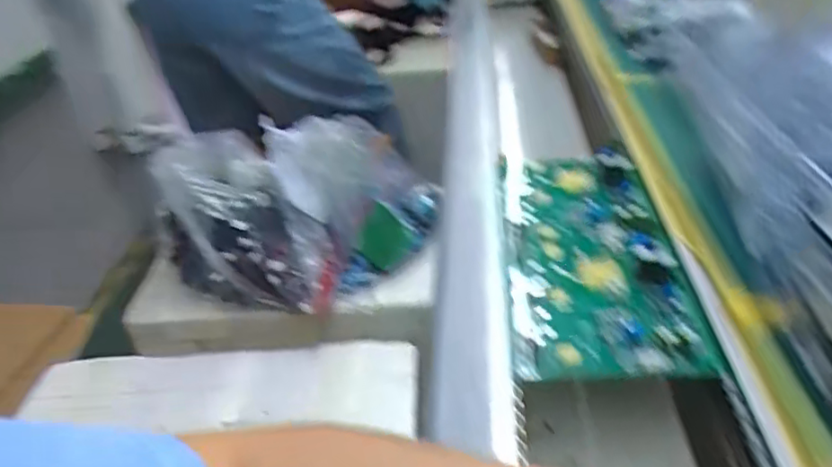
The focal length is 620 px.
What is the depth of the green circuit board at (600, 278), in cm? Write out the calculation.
Edge pixels: (613, 147), (613, 378)
Physical span ≈ 17.3 cm
Apparent span = 378 - 147 = 231 px
Depth = focal length * physical span / apparent span = 620 * 17.3 / 231 = 46.4 cm
